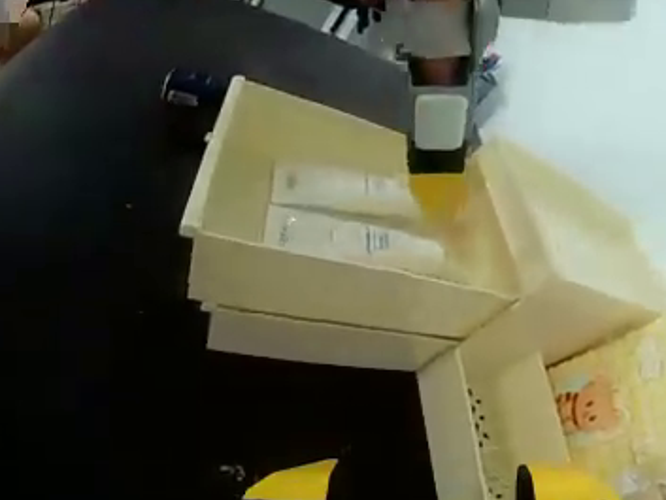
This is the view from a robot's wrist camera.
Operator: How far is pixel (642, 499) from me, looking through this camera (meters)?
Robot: roughly 0.181 meters
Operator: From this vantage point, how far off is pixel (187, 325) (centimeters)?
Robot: roughly 24.9 centimeters
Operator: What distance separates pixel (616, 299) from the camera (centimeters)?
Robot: roughly 21.7 centimeters
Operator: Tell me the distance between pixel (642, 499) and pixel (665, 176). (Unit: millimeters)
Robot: roughly 322 millimeters
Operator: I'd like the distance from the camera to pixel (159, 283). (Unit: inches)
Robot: roughly 10.1 inches
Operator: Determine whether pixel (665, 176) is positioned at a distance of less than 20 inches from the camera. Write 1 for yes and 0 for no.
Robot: 1
